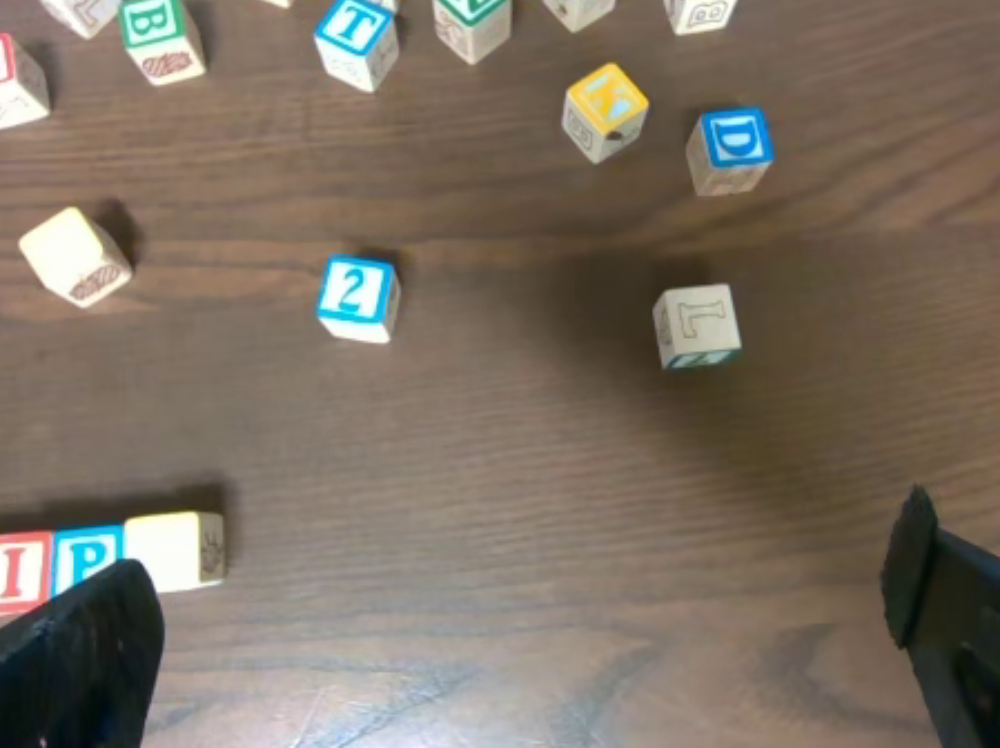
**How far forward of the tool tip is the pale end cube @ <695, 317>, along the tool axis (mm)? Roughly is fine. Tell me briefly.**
225 millimeters more.

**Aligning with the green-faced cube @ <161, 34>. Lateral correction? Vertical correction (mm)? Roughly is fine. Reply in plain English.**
174 millimeters to the left and 63 millimeters up to line up with the green-faced cube @ <161, 34>.

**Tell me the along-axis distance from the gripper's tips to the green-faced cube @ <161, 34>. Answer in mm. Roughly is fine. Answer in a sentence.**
It's 316 millimeters.

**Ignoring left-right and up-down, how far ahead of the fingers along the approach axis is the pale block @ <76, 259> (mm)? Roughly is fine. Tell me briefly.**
238 millimeters along the approach axis.

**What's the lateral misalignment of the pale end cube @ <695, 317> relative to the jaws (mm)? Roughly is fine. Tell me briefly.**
Roughly 82 millimeters to the right.

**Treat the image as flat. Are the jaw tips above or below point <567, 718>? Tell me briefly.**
The jaw tips appear above point <567, 718> in the image.

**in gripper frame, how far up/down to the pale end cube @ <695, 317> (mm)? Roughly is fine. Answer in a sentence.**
The TCP, moving up or down in the gripper's frame to center on the pale end cube @ <695, 317>, needs to go 51 millimeters down.

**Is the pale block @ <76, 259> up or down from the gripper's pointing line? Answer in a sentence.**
In gripper coordinates, pointing straight at the pale block @ <76, 259> requires the gripper to move down.

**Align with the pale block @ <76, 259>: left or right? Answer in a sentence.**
That's left.

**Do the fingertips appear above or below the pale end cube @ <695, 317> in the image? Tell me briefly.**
The fingertips appear below the pale end cube @ <695, 317> in the image.

